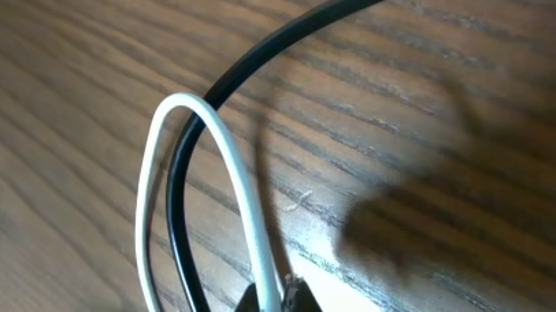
**Question:** Tell me the distance from the viewpoint to pixel <525, 164>.
A) 0.157 m B) 0.091 m C) 0.269 m D) 0.053 m
**Answer:** B)

**Question:** From pixel <186, 56>, how far is pixel <473, 21>?
A) 0.151 m B) 0.074 m
**Answer:** B)

**Question:** From the camera, how far is pixel <542, 125>?
A) 0.230 m B) 0.055 m C) 0.143 m D) 0.089 m
**Answer:** D)

**Question:** How far is pixel <473, 21> from where the picture was taken?
A) 0.026 m B) 0.014 m C) 0.093 m D) 0.049 m
**Answer:** C)

**Question:** What's the camera's distance to pixel <186, 56>?
A) 0.127 m B) 0.255 m C) 0.063 m
**Answer:** A)

